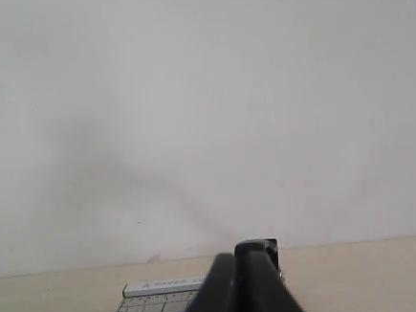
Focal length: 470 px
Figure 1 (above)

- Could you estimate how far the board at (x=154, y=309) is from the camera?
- 52.6 centimeters.
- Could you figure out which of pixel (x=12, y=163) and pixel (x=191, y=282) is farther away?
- Pixel (x=12, y=163).
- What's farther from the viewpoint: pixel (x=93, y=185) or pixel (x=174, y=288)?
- Pixel (x=93, y=185).
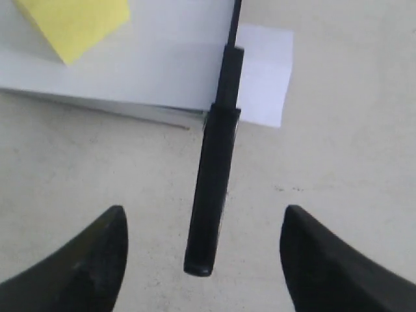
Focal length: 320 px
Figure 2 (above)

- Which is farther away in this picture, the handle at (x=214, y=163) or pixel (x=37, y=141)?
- Pixel (x=37, y=141).
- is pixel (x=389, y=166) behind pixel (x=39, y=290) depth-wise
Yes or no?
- Yes.
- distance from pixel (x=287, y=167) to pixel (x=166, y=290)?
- 13.5 centimeters.
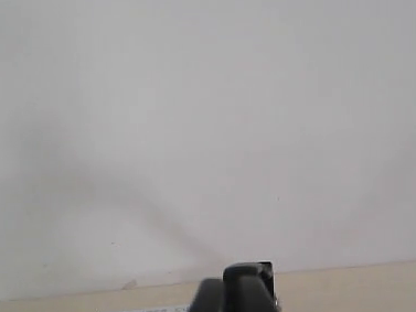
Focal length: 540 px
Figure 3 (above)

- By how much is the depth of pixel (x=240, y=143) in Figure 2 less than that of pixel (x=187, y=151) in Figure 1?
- 39.1 centimeters.
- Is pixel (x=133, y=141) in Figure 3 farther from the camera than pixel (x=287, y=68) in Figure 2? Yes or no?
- Yes.
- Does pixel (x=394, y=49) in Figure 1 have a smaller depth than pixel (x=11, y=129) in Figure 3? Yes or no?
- Yes.
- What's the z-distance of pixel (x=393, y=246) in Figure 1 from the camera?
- 63.4 centimeters.
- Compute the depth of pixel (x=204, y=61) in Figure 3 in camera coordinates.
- 62.0 centimeters.
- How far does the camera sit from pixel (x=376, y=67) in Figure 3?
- 59.8 centimeters.
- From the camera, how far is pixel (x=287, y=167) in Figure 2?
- 26.8 centimeters.
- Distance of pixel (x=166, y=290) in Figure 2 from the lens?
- 24.3 centimeters.
